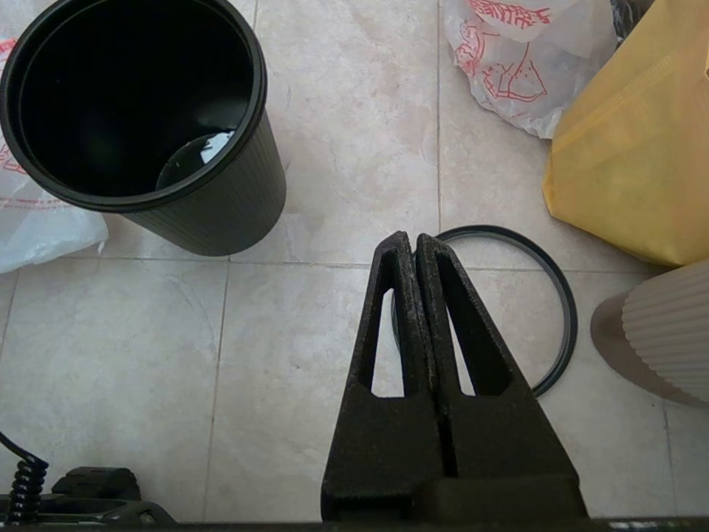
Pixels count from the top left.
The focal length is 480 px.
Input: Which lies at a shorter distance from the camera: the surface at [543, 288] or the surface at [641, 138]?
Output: the surface at [641, 138]
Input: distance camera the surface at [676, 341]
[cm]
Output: 48.3 cm
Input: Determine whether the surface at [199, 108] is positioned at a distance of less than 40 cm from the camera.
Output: no
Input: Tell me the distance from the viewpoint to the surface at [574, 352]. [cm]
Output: 65.0 cm
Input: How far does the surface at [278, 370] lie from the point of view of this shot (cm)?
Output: 65.9 cm
